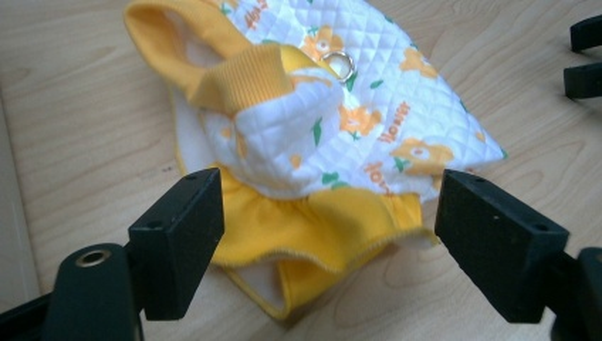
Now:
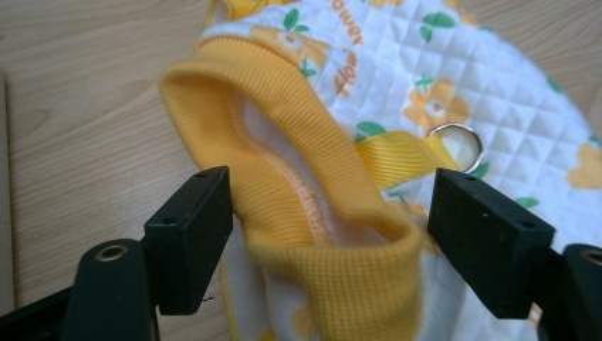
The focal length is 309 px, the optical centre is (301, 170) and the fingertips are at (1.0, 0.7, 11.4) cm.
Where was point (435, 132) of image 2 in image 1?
[323, 59]
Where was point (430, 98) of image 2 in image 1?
[318, 40]
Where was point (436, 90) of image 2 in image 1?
[321, 33]
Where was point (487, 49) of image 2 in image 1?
[347, 2]
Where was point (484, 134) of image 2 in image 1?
[354, 55]
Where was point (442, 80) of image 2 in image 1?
[323, 26]
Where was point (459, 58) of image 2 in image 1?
[331, 10]
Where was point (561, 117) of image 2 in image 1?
[394, 35]
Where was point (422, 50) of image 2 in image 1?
[309, 9]
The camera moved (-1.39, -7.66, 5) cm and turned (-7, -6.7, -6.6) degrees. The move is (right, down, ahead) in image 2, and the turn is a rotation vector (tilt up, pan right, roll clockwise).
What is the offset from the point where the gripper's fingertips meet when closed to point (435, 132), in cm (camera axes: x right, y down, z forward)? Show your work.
Match in image 1: (323, 59)
Lens distortion: small
Corrected for the turn = (323, 59) rotated by (7, 6.7, 6.6) degrees = (378, 17)
Parallax in y = 17 - 132 = -115 px
Pixels from centre = 17 - 170 = -153 px
Depth = (focal length × move down - pixels from centre × move ahead) / parallax = (309 × (-7.66) - (-153) × 5) / (-115) = (-2366.94 - (-765)) / (-115) = -1601.94 / (-115) = 13.9 cm
Right of the camera = (x - centre x) × depth / focal length = (435 - 301) × 13.9 / 309 = 6.0 cm
Down from the camera = (y - centre y) × depth / focal length = (132 - 170) × 13.9 / 309 = -1.7 cm
Offset = (right, down, depth) - fingertips = (6.0, -1.7, 13.9) - (1.0, 0.7, 11.4) = (5.0, -2.4, 2.5) cm
Between the fingers? no
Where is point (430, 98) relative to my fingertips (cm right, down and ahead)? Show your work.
Match in image 1: (318, 40)
Lens distortion: small
Corrected for the turn = (318, 40) rotated by (7, 6.7, 6.6) degrees = (375, -4)
Parallax in y = -4 - 98 = -102 px
Pixels from centre = -4 - 170 = -174 px
Depth = (focal length × move down - pixels from centre × move ahead) / parallax = (309 × (-7.66) - (-174) × 5) / (-102) = (-2366.94 - (-870)) / (-102) = -1496.94 / (-102) = 14.7 cm
Right of the camera = (x - centre x) × depth / focal length = (430 - 301) × 14.7 / 309 = 6.1 cm
Down from the camera = (y - centre y) × depth / focal length = (98 - 170) × 14.7 / 309 = -3.4 cm
Offset = (right, down, depth) - fingertips = (6.1, -3.4, 14.7) - (1.0, 0.7, 11.4) = (5.1, -4.1, 3.3) cm
Between the fingers? no
